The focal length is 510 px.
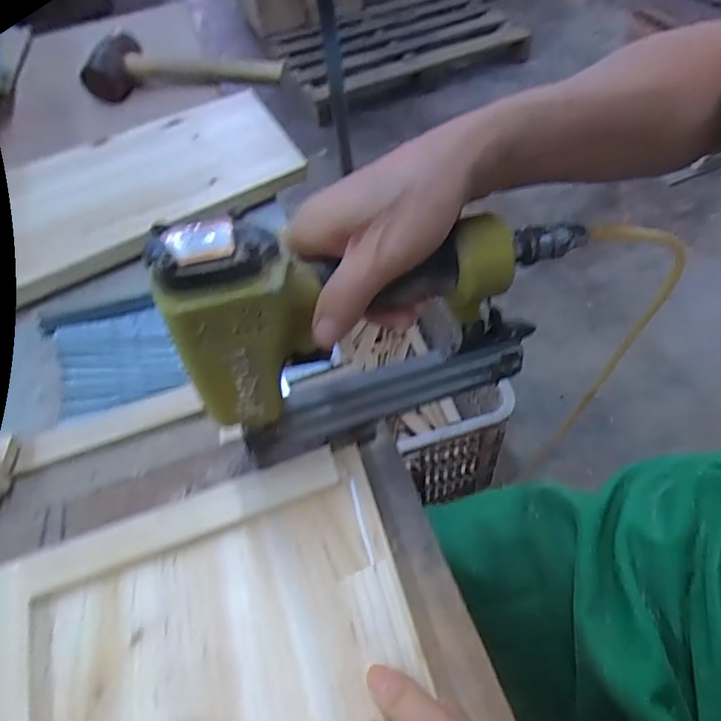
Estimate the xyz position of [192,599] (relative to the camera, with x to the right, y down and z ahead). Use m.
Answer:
(-0.102, 0.146, 0.314)

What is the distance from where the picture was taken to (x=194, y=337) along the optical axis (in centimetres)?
23.7

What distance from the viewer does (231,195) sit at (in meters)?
0.533

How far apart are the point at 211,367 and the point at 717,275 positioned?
4.385 feet

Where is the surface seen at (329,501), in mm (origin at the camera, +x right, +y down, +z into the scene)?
(-20, 92, 336)

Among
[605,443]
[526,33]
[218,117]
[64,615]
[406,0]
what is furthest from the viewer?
[406,0]

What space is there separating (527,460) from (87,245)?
0.876 meters

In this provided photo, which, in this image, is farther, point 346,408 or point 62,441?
point 62,441

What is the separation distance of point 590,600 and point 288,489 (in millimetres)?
219

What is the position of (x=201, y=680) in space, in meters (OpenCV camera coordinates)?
(-0.088, 0.178, 0.286)

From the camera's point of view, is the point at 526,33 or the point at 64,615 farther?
the point at 526,33

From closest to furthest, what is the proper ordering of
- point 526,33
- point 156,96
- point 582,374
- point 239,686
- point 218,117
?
point 239,686 → point 218,117 → point 156,96 → point 582,374 → point 526,33

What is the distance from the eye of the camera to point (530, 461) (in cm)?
105.1

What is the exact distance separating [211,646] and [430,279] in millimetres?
245

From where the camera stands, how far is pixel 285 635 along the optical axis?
0.297m

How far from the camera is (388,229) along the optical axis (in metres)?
0.242

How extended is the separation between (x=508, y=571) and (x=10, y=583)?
0.352 meters

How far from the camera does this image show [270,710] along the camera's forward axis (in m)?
0.275

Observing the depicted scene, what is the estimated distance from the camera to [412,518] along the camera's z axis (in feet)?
1.095

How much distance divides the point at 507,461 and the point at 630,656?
0.748m

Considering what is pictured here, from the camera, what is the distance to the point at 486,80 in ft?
6.601

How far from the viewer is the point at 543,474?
1.037 m
